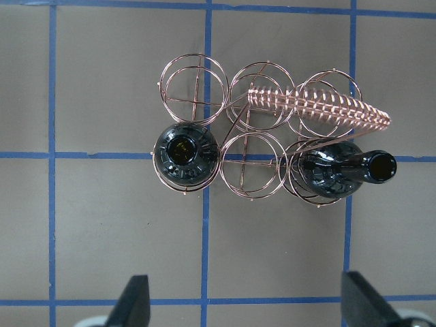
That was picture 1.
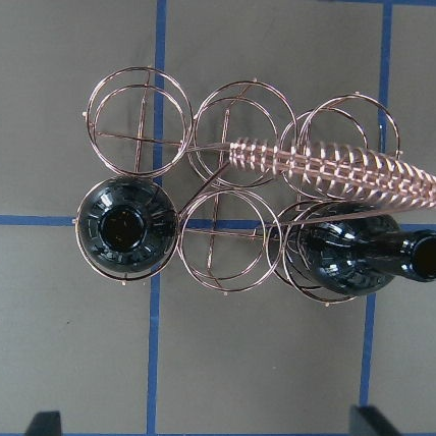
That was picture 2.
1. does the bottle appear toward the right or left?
Left.
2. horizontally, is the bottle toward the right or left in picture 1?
Right.
